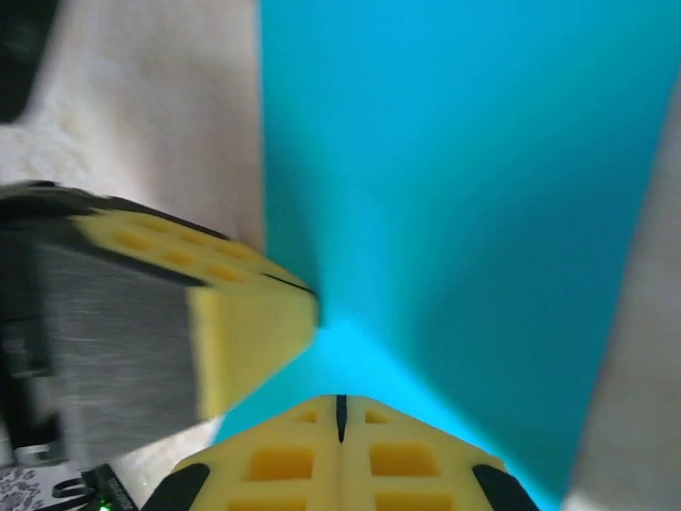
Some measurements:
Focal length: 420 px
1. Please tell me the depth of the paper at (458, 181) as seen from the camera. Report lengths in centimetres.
8.6 centimetres or so.
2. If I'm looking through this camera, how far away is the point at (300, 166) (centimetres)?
Close to 11.8 centimetres.
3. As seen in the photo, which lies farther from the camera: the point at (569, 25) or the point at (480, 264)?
I'd go with the point at (480, 264).
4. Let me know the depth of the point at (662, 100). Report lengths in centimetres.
About 6.1 centimetres.
